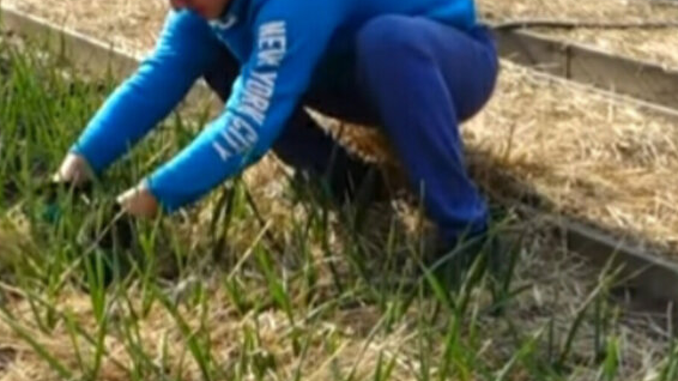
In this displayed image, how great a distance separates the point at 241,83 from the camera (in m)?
3.15

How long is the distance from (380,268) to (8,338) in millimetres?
748

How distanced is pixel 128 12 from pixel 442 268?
313cm

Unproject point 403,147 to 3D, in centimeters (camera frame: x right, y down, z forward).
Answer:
(13, -9, 342)

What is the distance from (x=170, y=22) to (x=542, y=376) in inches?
49.2

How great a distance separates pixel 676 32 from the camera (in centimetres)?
563

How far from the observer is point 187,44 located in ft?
11.4

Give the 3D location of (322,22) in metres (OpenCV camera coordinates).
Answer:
(-0.03, -0.32, 3.21)

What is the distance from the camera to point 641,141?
14.3ft

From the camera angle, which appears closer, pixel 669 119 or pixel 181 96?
pixel 181 96

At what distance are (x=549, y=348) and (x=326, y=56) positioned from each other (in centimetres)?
87

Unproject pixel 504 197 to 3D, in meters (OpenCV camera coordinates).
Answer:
(0.39, 0.02, 3.98)

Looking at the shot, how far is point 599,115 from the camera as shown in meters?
4.63

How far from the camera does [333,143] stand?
12.5ft

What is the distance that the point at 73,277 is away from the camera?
3.32m

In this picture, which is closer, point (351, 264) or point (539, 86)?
point (351, 264)

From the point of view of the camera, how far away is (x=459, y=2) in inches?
144

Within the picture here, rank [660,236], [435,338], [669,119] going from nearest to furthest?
[435,338] → [660,236] → [669,119]

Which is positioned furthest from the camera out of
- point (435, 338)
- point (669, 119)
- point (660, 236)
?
point (669, 119)

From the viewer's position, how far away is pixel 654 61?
5.14 meters

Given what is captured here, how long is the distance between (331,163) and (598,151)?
89 centimetres

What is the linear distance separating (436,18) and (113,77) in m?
1.35

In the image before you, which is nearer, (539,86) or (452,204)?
(452,204)
